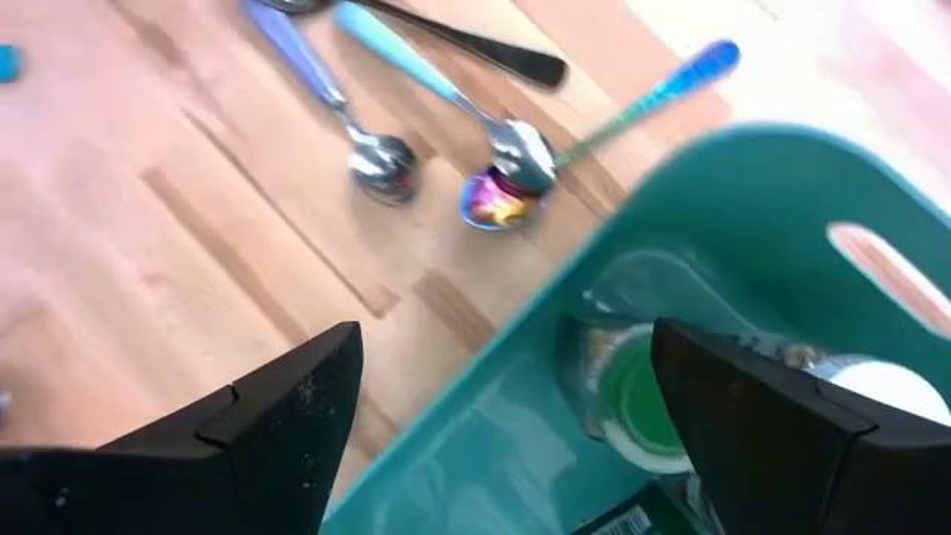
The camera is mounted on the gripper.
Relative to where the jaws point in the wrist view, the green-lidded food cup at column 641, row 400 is 3.7 cm down.
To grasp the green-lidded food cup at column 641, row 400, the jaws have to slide right.
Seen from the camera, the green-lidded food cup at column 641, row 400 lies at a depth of 15.1 cm.
